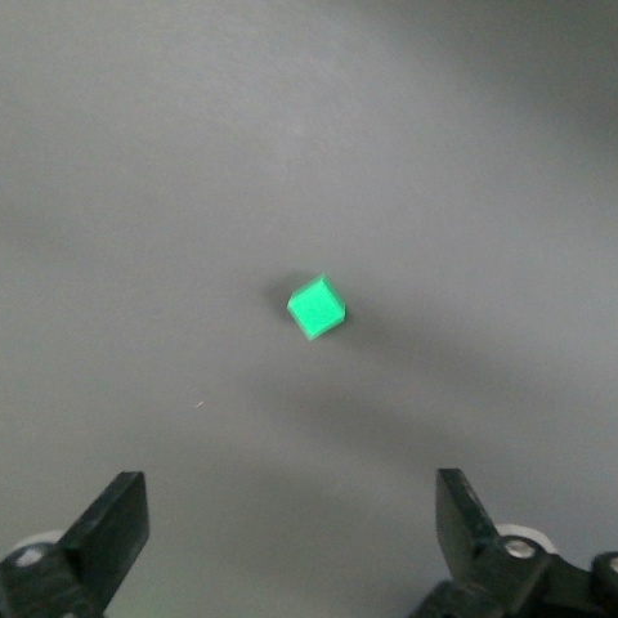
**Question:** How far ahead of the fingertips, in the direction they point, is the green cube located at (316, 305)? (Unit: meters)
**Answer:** 0.270

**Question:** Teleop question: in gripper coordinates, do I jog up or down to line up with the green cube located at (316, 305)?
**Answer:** up

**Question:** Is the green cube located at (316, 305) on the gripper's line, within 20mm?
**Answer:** No

